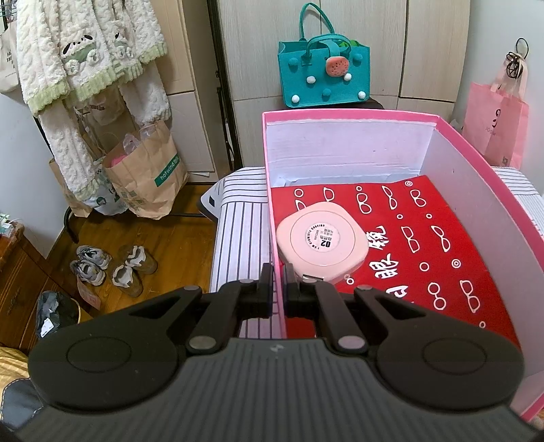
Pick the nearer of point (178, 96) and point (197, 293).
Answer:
That's point (197, 293).
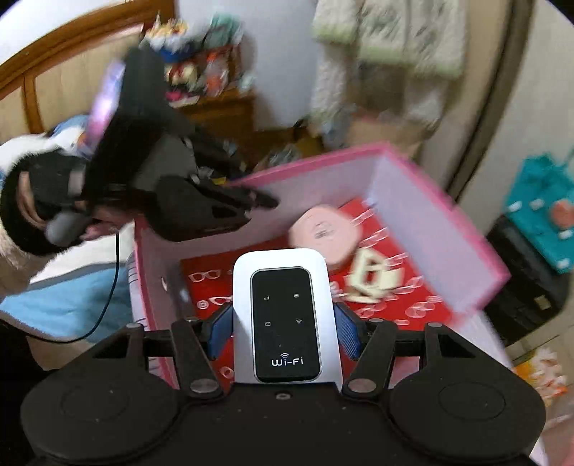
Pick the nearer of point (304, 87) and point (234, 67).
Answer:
That's point (234, 67).
